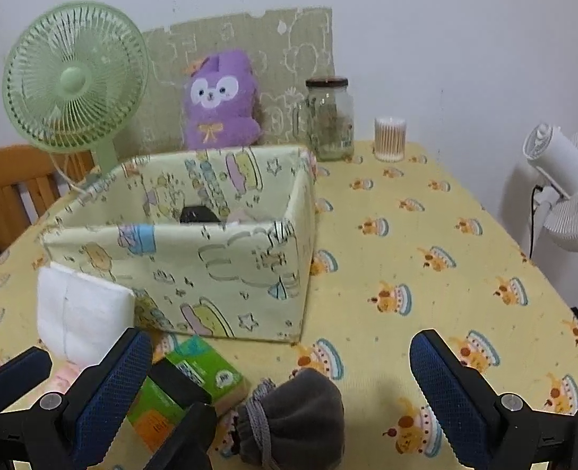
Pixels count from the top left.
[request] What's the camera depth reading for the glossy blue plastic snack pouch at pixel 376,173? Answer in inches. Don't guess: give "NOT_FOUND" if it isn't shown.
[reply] NOT_FOUND
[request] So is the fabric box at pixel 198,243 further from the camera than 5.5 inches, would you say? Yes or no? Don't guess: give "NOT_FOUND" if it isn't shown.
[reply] Yes.
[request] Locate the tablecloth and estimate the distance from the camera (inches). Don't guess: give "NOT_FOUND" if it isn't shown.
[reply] 469,259, 11.5 inches
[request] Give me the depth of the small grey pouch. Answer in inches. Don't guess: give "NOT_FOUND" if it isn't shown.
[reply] 5.5 inches.
